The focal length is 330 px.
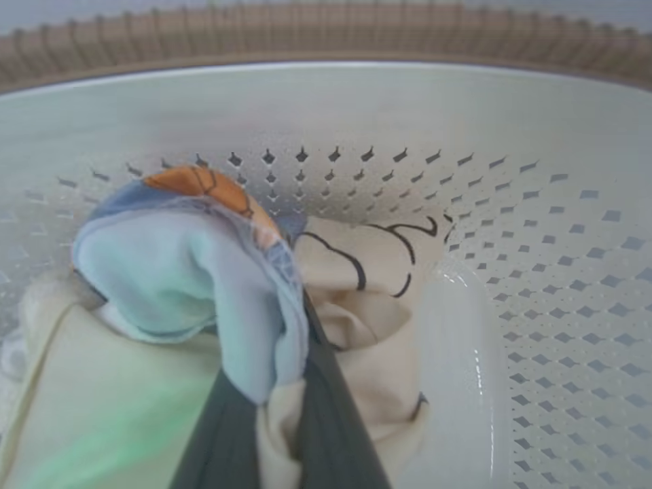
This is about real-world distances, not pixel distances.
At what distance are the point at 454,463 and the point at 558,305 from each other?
0.301 feet

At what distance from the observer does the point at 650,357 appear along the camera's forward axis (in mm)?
126

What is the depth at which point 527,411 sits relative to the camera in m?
0.173

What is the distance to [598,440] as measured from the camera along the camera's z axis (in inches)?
5.80

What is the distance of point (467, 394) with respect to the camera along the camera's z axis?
0.583 ft

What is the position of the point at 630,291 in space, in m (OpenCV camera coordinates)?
(0.108, 0.017, 0.126)

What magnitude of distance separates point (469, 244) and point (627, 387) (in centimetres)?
7.9

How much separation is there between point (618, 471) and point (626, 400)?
30mm

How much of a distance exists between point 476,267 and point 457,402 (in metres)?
0.069

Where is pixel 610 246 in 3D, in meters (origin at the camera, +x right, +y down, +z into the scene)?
(0.098, 0.001, 0.122)

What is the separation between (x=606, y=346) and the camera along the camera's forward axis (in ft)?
0.462

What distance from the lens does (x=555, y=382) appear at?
0.165 m

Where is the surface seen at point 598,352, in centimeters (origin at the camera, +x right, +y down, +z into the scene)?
(11.1, 4.4, 14.5)

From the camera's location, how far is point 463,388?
178mm

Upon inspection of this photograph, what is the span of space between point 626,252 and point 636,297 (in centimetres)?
1.9

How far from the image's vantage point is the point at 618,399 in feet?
0.455

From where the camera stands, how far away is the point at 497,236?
154 millimetres
